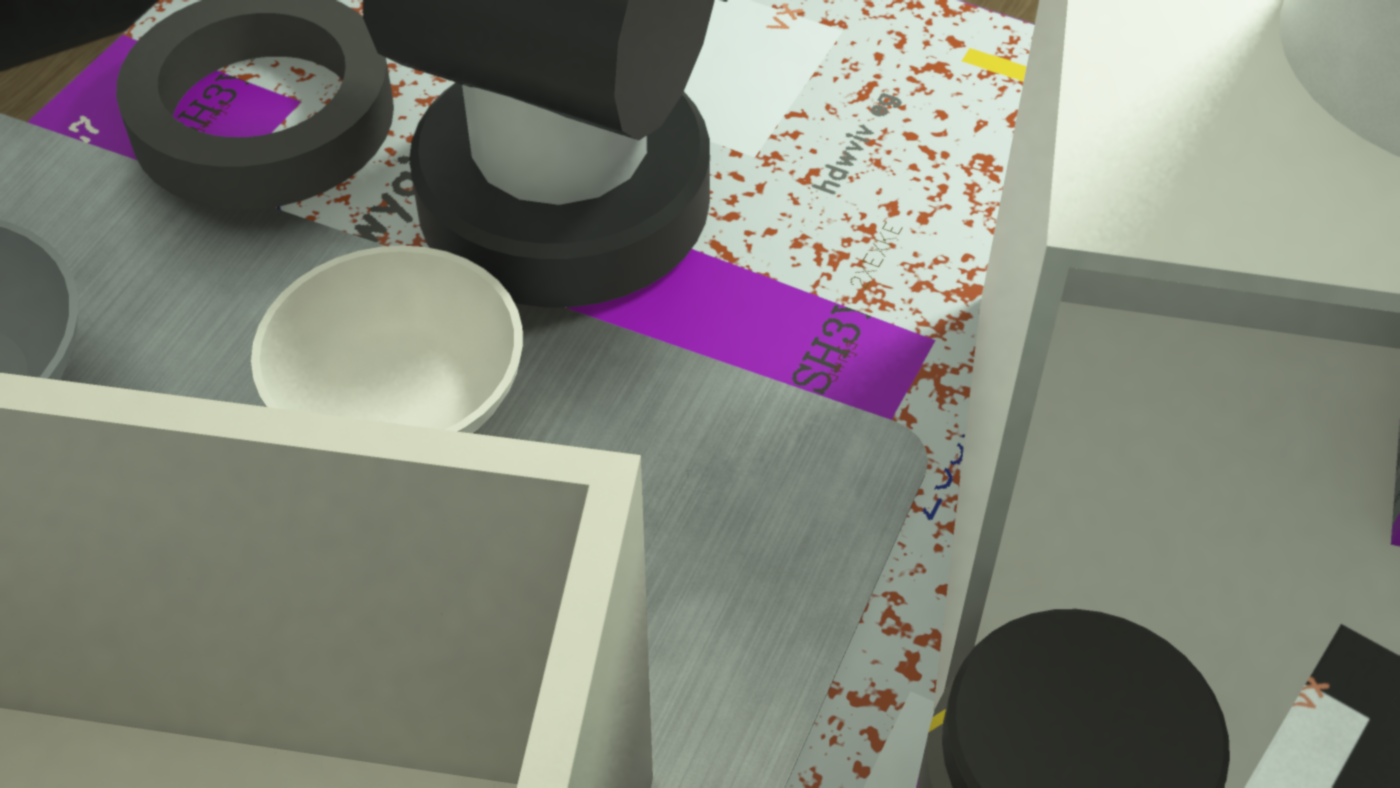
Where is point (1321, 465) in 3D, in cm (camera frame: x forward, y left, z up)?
(62.1, -22.0, -2.5)

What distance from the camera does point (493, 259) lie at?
65.1 cm

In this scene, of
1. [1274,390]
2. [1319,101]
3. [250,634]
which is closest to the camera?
[1319,101]

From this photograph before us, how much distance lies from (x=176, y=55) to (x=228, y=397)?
173 mm

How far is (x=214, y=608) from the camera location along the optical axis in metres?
0.49

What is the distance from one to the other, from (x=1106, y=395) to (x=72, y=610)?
0.36 m

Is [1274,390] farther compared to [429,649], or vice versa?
[1274,390]

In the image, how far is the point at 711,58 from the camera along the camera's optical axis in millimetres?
762

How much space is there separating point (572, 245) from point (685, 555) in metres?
0.12

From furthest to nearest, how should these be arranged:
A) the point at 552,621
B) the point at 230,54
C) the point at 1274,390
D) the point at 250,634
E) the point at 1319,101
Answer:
the point at 230,54 → the point at 1274,390 → the point at 250,634 → the point at 552,621 → the point at 1319,101

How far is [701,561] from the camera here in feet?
1.97

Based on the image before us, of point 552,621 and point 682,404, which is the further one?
point 682,404

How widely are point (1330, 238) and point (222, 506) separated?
272 mm

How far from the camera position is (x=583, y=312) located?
0.67m

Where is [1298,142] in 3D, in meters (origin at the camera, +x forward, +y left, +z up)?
(0.389, -0.133, 0.056)

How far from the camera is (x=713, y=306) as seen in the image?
67.3cm

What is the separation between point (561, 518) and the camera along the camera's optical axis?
0.42 meters

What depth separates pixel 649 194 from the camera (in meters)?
0.66

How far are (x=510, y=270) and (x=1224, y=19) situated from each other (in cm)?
31.1

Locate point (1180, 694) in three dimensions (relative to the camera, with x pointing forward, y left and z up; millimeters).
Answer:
(442, -121, -76)

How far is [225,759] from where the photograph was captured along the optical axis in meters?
0.55

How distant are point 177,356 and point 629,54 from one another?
0.21m
